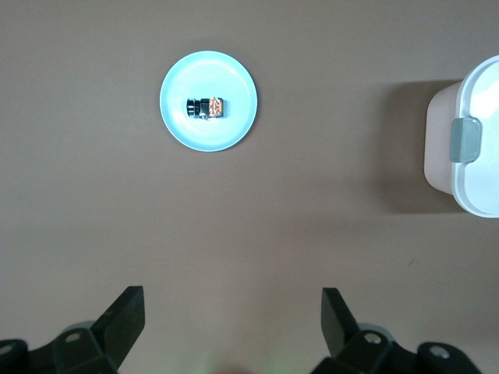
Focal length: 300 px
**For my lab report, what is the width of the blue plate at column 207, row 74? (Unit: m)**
0.185 m

